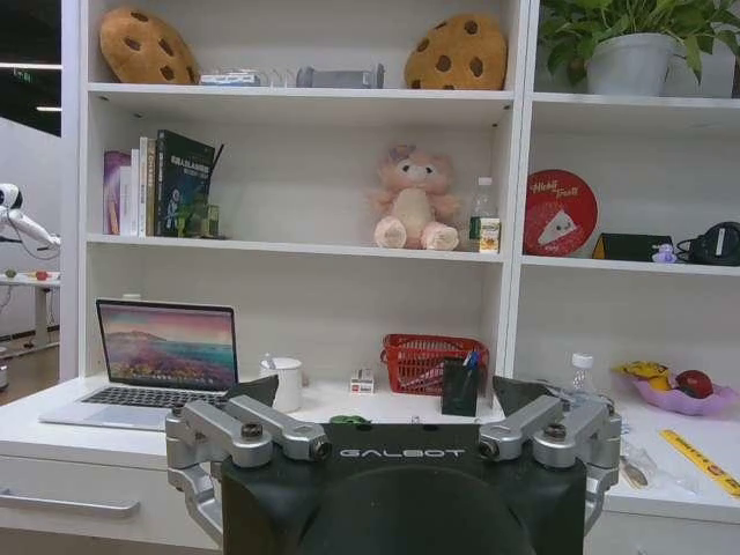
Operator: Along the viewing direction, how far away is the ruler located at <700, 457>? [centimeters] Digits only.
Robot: 81
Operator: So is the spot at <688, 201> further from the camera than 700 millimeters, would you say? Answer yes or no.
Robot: yes
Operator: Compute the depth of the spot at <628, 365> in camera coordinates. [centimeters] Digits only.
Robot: 115
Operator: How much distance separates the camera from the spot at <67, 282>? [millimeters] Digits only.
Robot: 1292
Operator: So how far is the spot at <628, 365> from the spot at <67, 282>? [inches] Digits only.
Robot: 61
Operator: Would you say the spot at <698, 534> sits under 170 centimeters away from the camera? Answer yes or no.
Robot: yes
